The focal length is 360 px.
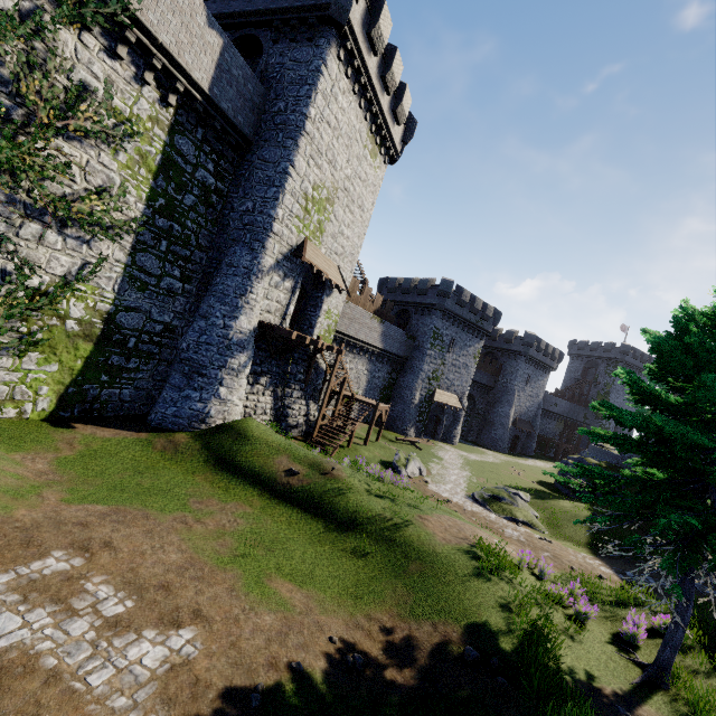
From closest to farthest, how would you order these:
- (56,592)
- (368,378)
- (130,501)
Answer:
(56,592)
(130,501)
(368,378)

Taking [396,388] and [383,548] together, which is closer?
[383,548]

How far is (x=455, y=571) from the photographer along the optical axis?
10477 mm

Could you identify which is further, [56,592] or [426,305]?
[426,305]

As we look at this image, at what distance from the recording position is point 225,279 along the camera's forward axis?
16344mm

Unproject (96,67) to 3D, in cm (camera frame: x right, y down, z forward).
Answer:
(-833, -926, 1142)

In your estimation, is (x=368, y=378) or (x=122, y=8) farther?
(x=368, y=378)

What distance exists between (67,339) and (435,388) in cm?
3342

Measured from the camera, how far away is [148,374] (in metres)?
16.2

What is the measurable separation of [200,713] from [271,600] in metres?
2.96

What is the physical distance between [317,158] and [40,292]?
13061mm

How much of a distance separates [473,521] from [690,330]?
13175 millimetres

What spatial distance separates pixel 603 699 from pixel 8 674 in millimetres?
10652

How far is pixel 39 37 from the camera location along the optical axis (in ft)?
32.2

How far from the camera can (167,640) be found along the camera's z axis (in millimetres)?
6180

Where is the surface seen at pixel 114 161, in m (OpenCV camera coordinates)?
(-8.57, -6.92, 12.61)

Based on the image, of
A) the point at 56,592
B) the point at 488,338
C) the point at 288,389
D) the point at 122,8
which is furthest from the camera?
the point at 488,338

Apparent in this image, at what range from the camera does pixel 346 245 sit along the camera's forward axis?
2320 cm

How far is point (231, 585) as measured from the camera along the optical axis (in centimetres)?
818

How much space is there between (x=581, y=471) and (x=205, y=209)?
17.6 metres

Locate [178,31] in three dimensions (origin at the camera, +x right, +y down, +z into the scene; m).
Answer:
(-6.44, -11.69, 12.84)

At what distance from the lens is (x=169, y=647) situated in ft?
19.9

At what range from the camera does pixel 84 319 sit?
13.2 meters
